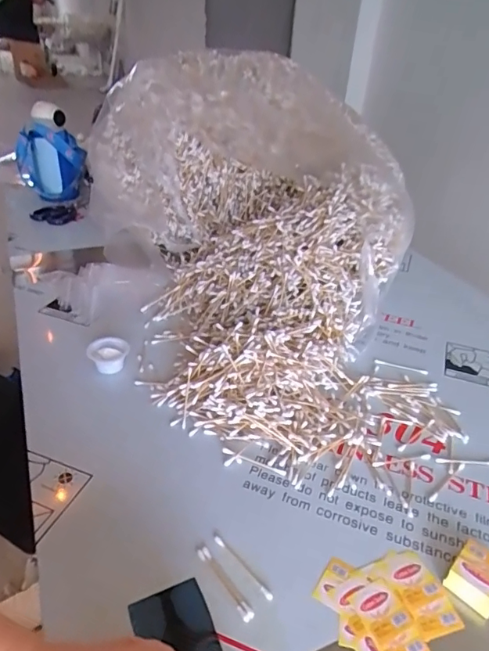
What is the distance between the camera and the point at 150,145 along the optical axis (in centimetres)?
82.5

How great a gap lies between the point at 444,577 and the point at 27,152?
1.119 m

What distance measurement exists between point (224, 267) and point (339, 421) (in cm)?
28.2

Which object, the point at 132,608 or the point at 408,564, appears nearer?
the point at 132,608

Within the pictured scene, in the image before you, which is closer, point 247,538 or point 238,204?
point 247,538

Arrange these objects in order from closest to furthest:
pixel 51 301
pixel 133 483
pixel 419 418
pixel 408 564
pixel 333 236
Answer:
pixel 408 564 → pixel 133 483 → pixel 419 418 → pixel 333 236 → pixel 51 301

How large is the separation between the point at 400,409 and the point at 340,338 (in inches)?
4.86

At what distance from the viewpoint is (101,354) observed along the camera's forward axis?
624mm

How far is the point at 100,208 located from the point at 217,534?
1.971ft

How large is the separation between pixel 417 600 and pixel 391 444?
181mm

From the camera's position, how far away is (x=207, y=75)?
866mm

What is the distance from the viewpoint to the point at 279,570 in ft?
1.397

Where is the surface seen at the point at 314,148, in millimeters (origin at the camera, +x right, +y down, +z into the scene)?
(129, -325, 871)

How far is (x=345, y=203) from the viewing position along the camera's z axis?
69.9 cm

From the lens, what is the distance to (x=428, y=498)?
49.7 cm

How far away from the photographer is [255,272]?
70.1 cm

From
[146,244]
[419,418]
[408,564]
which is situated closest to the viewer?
[408,564]

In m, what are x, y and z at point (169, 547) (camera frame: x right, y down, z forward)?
(-0.069, 0.204, 0.439)

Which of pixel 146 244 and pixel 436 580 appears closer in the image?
pixel 436 580

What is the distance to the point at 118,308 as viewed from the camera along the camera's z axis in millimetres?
746

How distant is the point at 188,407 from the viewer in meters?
0.572

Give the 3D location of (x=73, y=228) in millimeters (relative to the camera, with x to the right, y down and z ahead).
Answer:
(-386, -221, 1079)

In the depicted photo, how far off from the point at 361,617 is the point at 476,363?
44.0 cm
